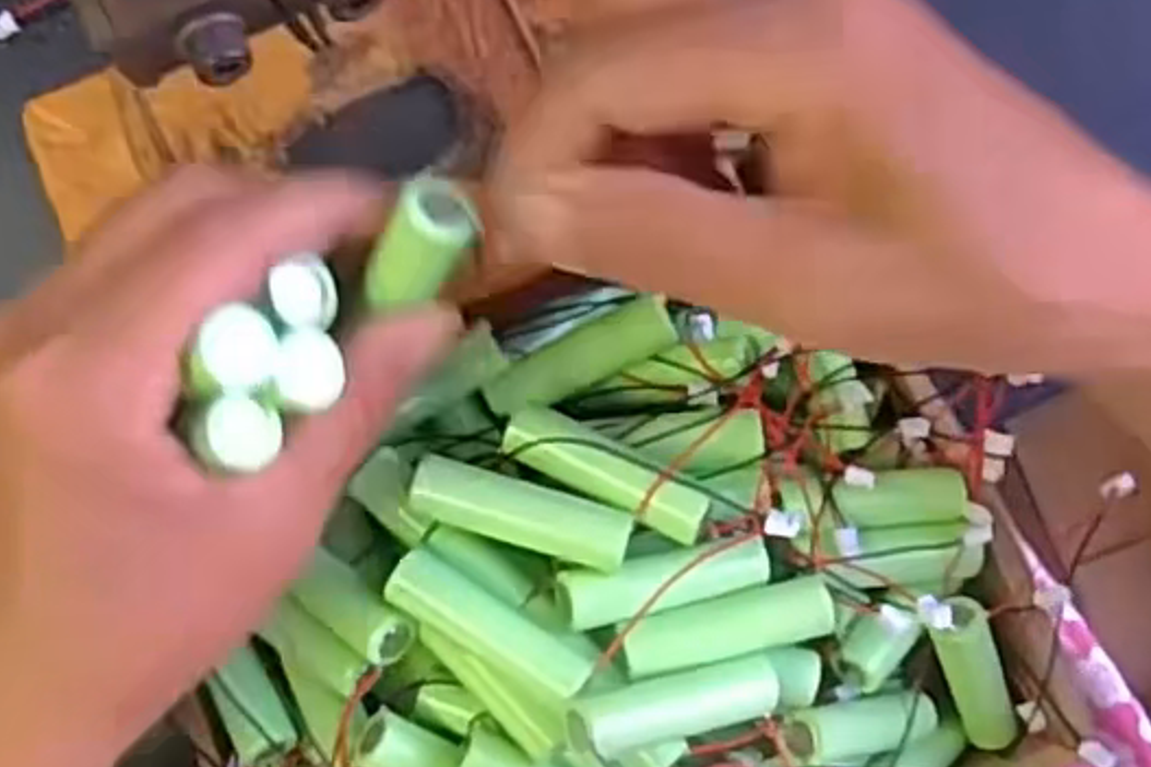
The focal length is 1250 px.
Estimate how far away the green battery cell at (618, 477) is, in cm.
28.5
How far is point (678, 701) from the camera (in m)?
0.270
